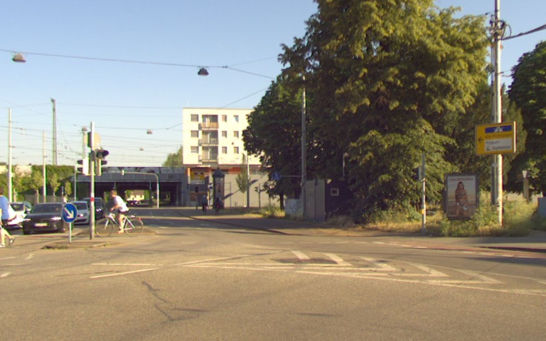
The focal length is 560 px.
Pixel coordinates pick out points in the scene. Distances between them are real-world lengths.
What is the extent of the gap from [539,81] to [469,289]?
37814 millimetres

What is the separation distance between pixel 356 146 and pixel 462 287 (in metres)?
18.8

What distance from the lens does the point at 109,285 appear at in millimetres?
9189

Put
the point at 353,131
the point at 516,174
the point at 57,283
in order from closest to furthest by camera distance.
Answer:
the point at 57,283
the point at 353,131
the point at 516,174

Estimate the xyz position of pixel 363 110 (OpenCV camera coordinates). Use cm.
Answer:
(475, -302, 2885)

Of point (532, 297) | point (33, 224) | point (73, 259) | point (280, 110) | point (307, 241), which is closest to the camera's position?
point (532, 297)

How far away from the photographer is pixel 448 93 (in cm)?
2688

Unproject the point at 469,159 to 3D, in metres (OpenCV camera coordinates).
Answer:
(10.53, -0.57, 29.43)

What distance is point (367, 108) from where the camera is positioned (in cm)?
2894

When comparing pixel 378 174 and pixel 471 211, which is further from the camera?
pixel 378 174

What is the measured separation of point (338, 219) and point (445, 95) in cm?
958

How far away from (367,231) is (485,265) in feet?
52.0

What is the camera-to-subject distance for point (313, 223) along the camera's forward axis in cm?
3510

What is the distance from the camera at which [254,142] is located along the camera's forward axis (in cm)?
6058

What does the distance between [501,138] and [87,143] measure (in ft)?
53.1

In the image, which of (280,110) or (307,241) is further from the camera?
(280,110)

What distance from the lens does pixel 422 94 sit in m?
26.5

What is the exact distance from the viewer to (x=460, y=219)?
76.6ft

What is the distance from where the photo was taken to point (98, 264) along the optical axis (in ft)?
40.1

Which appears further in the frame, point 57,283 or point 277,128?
point 277,128

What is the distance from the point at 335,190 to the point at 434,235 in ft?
36.0

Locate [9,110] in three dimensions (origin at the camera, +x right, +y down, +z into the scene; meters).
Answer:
(-26.54, -5.78, 57.72)

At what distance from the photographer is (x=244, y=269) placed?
434 inches
